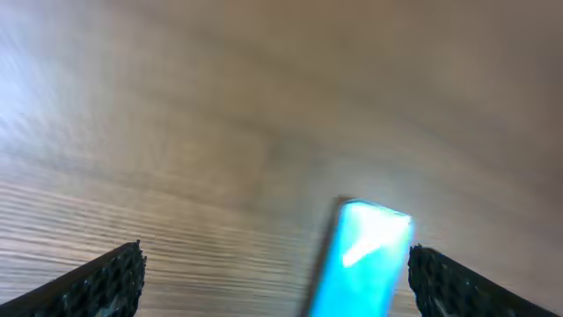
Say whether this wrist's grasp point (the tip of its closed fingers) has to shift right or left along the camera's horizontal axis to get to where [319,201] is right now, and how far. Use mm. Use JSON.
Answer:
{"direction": "right", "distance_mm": 28}

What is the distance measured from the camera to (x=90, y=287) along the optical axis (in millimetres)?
70

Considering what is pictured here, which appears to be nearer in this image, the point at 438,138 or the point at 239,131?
the point at 239,131

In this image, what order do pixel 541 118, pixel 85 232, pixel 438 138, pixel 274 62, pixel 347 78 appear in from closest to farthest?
pixel 85 232
pixel 274 62
pixel 347 78
pixel 438 138
pixel 541 118

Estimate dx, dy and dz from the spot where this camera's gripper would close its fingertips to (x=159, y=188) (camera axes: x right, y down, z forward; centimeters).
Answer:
(-6.9, -1.7, 6.6)

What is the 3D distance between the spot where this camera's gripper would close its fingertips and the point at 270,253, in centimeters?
9.9

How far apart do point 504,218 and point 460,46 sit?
0.181m

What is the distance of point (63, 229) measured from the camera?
0.144 metres

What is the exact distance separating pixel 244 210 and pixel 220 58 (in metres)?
0.095

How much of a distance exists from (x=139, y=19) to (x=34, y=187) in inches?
3.97

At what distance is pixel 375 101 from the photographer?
0.723 feet

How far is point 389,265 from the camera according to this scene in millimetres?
221

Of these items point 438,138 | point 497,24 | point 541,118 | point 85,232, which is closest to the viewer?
point 85,232

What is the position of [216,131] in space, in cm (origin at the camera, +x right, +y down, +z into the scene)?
(-4.0, -1.7, 17.3)

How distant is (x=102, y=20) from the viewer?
14.7cm

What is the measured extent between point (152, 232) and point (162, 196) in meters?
0.021

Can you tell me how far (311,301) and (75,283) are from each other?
0.171 metres

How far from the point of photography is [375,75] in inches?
8.63

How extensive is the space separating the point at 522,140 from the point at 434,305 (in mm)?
306

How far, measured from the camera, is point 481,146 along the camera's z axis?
273mm

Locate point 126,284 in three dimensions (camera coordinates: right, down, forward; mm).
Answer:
(-47, 38, 86)

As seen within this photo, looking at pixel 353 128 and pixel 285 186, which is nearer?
pixel 285 186

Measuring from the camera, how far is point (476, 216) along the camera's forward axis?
27.4 centimetres

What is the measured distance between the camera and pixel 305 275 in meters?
0.201

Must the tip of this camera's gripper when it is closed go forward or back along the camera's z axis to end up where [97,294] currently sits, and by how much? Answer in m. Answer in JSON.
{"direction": "back", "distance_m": 0.022}

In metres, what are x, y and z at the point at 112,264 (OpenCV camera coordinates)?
(-0.047, 0.029, 0.079)
